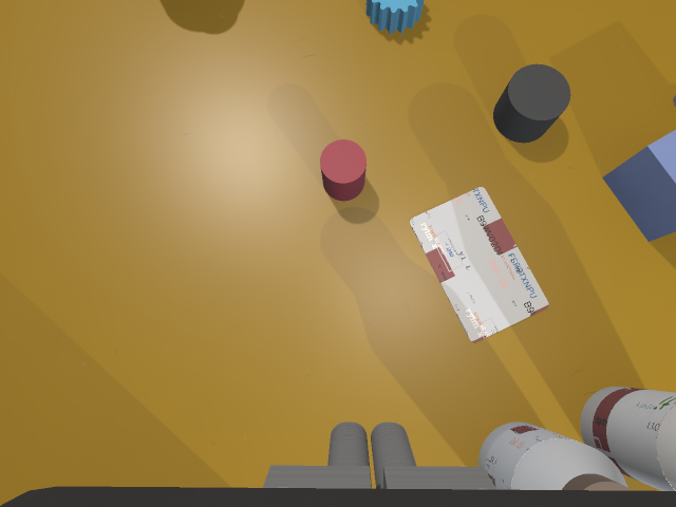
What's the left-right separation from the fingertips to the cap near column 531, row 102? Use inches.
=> right 4.1 inches
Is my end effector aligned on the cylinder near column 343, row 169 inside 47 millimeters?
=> no
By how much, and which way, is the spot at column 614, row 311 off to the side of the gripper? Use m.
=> right 0.156 meters
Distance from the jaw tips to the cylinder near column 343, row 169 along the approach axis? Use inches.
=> 5.6 inches
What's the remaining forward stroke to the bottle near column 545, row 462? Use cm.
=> 7.2 centimeters
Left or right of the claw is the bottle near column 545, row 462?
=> right
